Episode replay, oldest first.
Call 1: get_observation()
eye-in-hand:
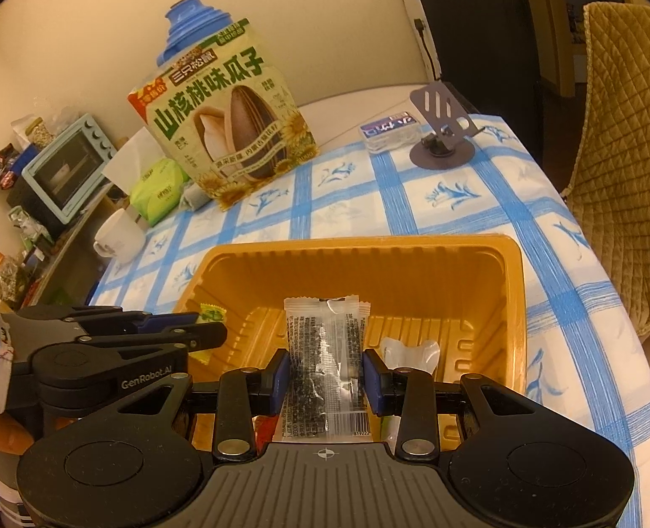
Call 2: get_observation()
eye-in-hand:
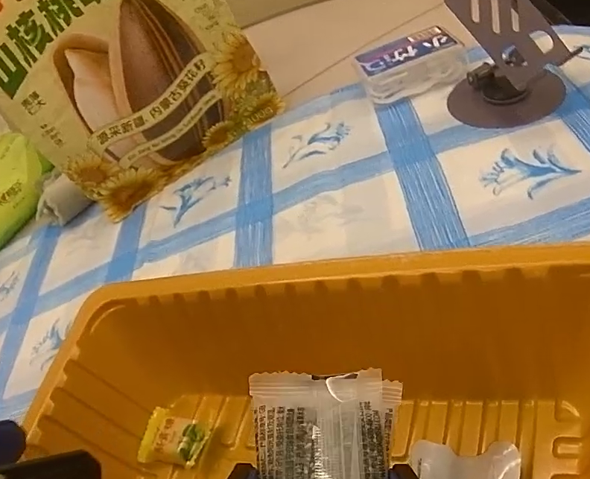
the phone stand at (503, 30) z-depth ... 12.9 in
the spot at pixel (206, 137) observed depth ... 19.2 in
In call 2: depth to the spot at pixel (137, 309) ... 10.9 in
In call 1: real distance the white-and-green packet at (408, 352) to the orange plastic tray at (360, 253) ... 3.1 in
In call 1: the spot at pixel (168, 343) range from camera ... 6.3 in
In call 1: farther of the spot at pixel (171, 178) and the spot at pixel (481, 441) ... the spot at pixel (171, 178)
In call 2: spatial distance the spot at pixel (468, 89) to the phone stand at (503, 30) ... 3.1 in
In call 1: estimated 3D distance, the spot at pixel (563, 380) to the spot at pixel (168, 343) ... 10.1 in
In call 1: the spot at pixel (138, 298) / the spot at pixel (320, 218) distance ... 12.4 in
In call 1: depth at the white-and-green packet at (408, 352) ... 7.8 in
